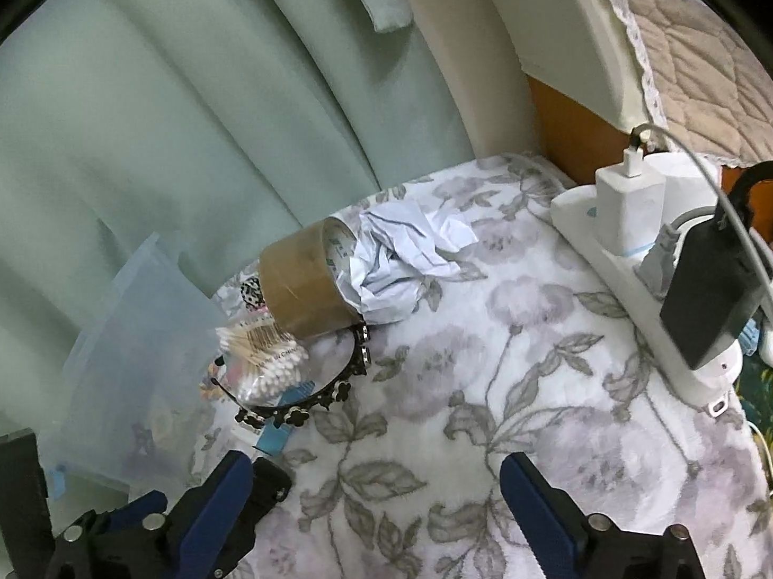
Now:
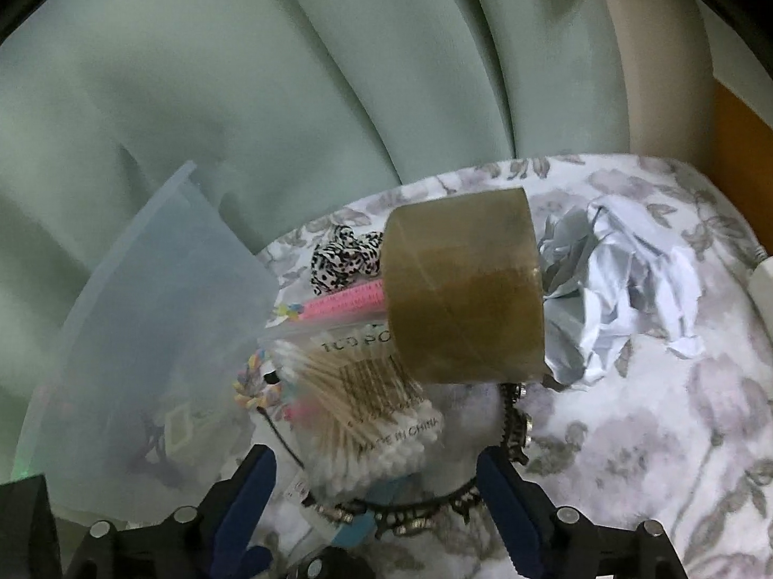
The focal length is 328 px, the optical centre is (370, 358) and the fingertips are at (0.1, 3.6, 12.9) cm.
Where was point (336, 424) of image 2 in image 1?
[246, 361]
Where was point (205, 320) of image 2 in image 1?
[174, 353]
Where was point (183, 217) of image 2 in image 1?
[152, 275]
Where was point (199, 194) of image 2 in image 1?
[163, 255]
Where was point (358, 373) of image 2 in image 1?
[257, 334]
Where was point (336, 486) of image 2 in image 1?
[248, 392]
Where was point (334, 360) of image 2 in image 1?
[244, 330]
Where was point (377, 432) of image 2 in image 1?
[263, 358]
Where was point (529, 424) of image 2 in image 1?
[365, 352]
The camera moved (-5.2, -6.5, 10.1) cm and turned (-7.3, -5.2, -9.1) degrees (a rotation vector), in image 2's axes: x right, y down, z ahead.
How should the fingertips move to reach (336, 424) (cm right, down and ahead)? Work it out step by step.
Match in image 1: (246, 361)
Lens distortion: small
Without the rotation = (246, 361) rotated by (7.3, 5.2, 9.1) degrees = (282, 303)
Parallax in y = 303 - 424 = -121 px
Pixels from centre = 303 - 358 = -55 px
Depth = (focal length × move down - pixels from centre × move ahead) / parallax = (328 × (-6.5) - (-55) × 10.1) / (-121) = (-2132 - (-555.5)) / (-121) = -1576.5 / (-121) = 13.0 cm
Right of the camera = (x - centre x) × depth / focal length = (336 - 370) × 13.0 / 328 = -1.3 cm
Down from the camera = (y - centre y) × depth / focal length = (424 - 358) × 13.0 / 328 = 2.6 cm
From the fingertips = (right, down, depth) - fingertips = (-1.3, 2.6, 13.0) - (0.1, 3.6, 12.9) = (-1.4, -1.0, 0.1) cm
Between the fingers? yes
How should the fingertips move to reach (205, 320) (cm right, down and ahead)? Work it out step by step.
Match in image 1: (174, 353)
Lens distortion: too large to triangulate
Estimated depth ≈ 24.2 cm
Right of the camera ≈ -13.5 cm
Down from the camera ≈ -3.1 cm
From the fingertips = (right, down, depth) - fingertips = (-13.5, -3.1, 24.2) - (0.1, 3.6, 12.9) = (-13.6, -6.7, 11.3) cm
Between the fingers? no
